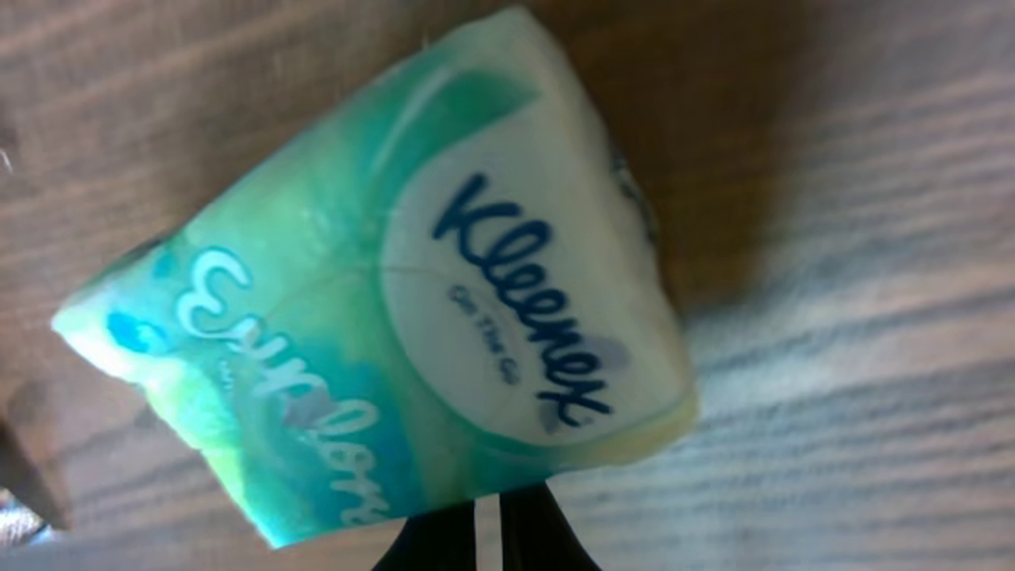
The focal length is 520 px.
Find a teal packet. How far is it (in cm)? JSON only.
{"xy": [392, 333], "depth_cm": 6.3}
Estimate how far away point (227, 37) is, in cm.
7.4
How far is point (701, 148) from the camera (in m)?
0.07
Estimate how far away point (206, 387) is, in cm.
7.0
